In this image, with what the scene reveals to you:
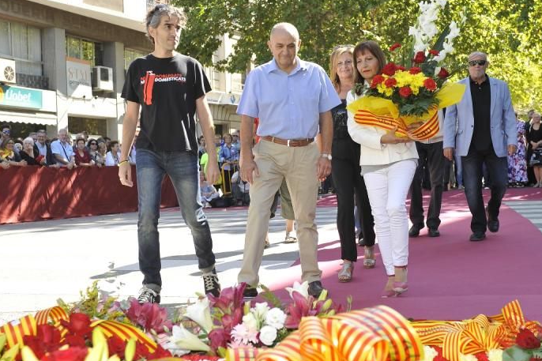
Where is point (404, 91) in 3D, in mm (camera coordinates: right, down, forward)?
(1024, -686, 6238)

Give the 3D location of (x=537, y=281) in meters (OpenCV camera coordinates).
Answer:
(2.14, 0.81, 6.51)

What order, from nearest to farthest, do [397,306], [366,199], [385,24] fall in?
[397,306]
[366,199]
[385,24]

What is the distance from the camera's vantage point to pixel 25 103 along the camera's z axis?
92.7 ft

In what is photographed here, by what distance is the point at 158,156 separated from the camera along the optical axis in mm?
6094

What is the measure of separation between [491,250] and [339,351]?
7.09 metres

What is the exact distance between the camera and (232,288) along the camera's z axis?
9.05ft

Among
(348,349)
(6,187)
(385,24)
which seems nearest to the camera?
(348,349)

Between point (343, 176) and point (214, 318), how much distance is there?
4654 millimetres

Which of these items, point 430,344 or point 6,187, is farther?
point 6,187

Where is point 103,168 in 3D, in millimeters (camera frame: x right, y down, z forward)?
(-4260, -307, 21062)

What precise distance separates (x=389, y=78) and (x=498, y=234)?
4193 mm

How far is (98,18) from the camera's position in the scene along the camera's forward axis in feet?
104

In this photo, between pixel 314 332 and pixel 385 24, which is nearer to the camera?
pixel 314 332

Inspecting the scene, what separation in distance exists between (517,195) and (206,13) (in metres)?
14.7

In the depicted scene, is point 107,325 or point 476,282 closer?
point 107,325

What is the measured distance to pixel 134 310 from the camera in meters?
2.76

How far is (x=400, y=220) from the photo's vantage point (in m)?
6.23

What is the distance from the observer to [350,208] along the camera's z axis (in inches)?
280

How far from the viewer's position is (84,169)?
20.2m

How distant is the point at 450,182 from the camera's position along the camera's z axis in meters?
22.7

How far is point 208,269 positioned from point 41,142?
14758mm

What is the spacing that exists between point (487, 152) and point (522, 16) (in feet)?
52.1
